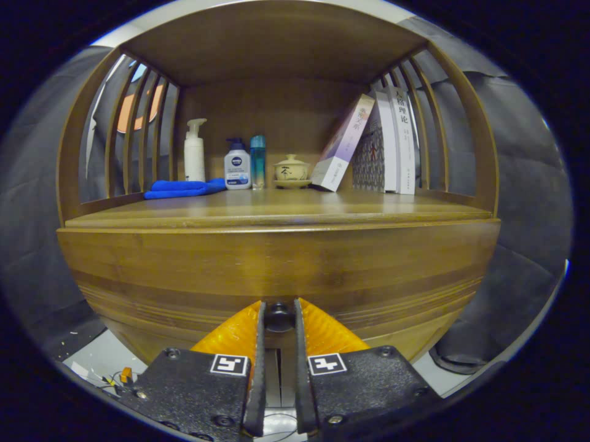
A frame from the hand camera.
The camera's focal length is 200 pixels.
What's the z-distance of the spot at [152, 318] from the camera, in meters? 0.15 meters
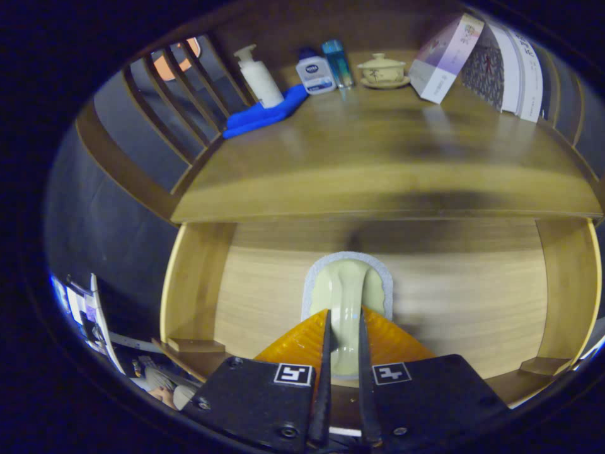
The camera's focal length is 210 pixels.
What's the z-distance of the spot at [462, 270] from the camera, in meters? 0.18 meters
